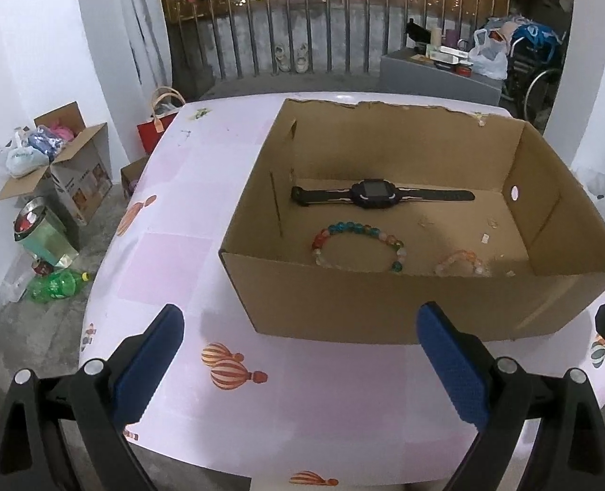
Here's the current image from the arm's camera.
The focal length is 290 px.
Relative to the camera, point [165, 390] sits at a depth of 21 centimeters.
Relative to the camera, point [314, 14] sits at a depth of 169 centimeters.
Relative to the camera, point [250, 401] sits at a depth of 21 centimeters.
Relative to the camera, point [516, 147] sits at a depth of 28 centimeters.
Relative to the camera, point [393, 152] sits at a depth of 33 centimeters.
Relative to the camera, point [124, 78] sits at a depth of 96 centimeters.
